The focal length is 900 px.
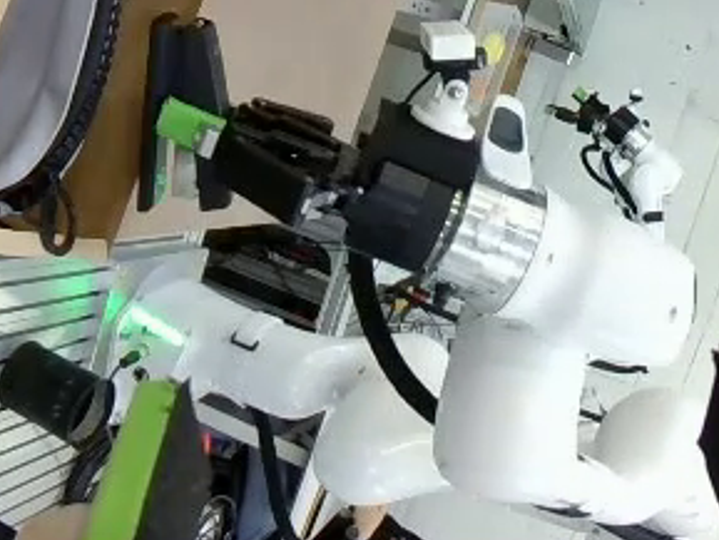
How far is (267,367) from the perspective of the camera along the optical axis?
3.526 ft

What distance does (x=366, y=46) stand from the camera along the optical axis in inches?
44.71

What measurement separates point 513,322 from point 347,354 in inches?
21.45

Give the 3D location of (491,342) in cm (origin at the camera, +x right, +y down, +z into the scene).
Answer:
(8.5, 4.8, 58.6)

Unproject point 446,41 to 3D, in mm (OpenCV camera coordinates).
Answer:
(49, -129, 497)

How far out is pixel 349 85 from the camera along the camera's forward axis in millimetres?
1144

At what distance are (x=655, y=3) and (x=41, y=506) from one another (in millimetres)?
3314

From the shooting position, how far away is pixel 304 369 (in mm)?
1069

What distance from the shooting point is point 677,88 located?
3.58 meters

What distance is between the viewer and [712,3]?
3499mm

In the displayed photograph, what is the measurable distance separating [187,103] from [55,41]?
0.10 meters

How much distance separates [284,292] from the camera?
270.9 cm

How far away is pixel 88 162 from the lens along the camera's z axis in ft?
1.90

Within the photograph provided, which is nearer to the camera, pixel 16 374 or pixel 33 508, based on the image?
pixel 16 374

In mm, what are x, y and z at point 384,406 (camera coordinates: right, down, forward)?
(27, 154, 1007)

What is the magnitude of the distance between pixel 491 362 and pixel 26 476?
68.3cm

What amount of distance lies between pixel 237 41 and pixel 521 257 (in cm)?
40.5

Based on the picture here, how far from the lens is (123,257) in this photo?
1.05m

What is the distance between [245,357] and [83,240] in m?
0.53
